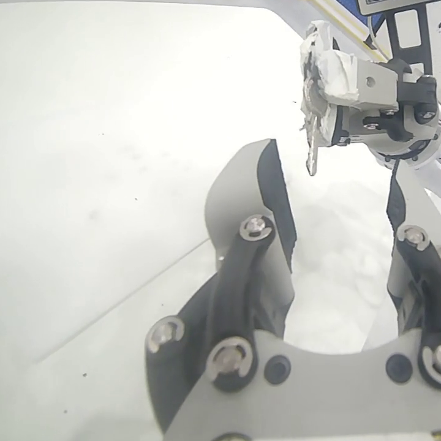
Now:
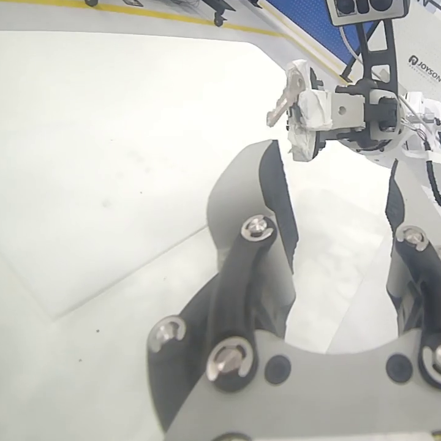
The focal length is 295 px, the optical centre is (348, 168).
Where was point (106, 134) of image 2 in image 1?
[102, 125]
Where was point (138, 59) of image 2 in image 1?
[141, 31]
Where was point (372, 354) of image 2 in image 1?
on the gripper
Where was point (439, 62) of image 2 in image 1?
out of view
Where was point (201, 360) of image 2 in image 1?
on the gripper
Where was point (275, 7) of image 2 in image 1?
out of view
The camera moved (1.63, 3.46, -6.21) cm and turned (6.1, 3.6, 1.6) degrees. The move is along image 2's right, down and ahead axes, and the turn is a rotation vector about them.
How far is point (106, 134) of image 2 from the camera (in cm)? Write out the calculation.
Match in image 1: (102, 125)
Lens distortion: too large to triangulate
Estimated depth ≈ 34.7 cm
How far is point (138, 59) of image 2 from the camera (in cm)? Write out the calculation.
Match in image 1: (141, 31)
Lens distortion: too large to triangulate
Estimated depth ≈ 48.2 cm
